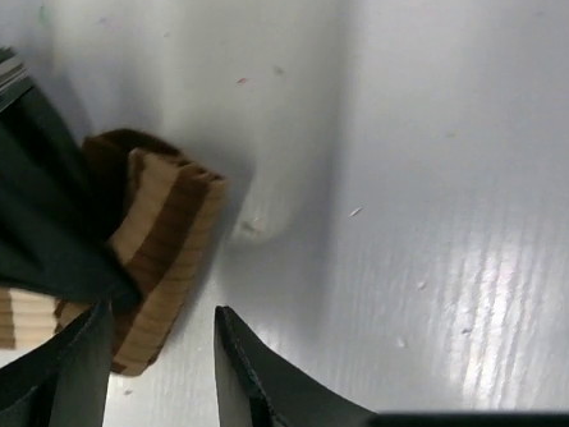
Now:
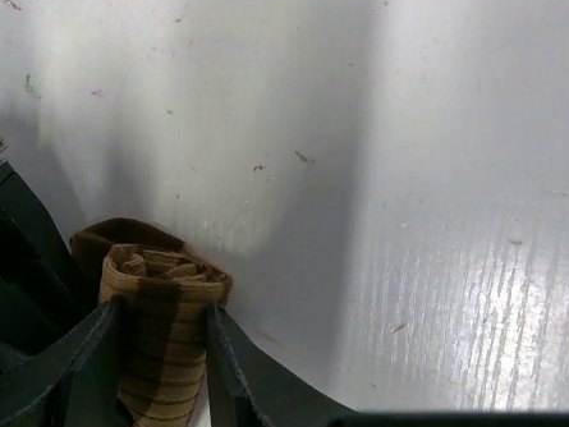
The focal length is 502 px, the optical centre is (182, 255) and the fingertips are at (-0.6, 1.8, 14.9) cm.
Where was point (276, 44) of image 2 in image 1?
out of view
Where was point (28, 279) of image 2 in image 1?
[53, 168]
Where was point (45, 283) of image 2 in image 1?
[62, 172]
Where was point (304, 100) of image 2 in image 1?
[284, 23]
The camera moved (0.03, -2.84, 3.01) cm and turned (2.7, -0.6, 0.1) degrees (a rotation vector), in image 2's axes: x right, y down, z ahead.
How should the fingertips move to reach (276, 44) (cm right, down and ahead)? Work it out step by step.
Same point in image 1: out of view, so can't triangulate
Depth ≈ 15.4 cm
Right of the camera = (x − centre x) × depth ÷ focal length = (276 − 182) × 15.4 ÷ 502 = 2.9 cm
Down from the camera = (y − centre y) × depth ÷ focal length = (44 − 255) × 15.4 ÷ 502 = -6.5 cm
Offset = (right, down, depth) − fingertips = (2.9, -6.5, 15.4) − (-0.6, 1.8, 14.9) = (3.5, -8.3, 0.5) cm
Between the fingers? no
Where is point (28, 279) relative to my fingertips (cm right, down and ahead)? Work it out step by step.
Same point in image 1: (53, 168)
Lens distortion: small
Without the rotation = (53, 168) rotated by (-2.7, 0.6, -0.1) degrees = (59, 193)
Parallax in y = 193 − 279 = -86 px
Pixels from centre = 193 − 255 = -62 px
Depth = (focal length × move down − pixels from centre × move ahead) ÷ parallax = (502 × (-2.84) − (-62) × 3.01) ÷ (-86) = (-1425.68 − (-186.62)) ÷ (-86) = -1239.06 ÷ (-86) = 14.4 cm
Right of the camera = (x − centre x) × depth ÷ focal length = (28 − 182) × 14.4 ÷ 502 = -4.4 cm
Down from the camera = (y − centre y) × depth ÷ focal length = (279 − 255) × 14.4 ÷ 502 = 0.7 cm
Offset = (right, down, depth) − fingertips = (-4.4, 0.7, 14.4) − (-0.6, 1.8, 14.9) = (-3.8, -1.1, -0.5) cm
Between the fingers? maybe
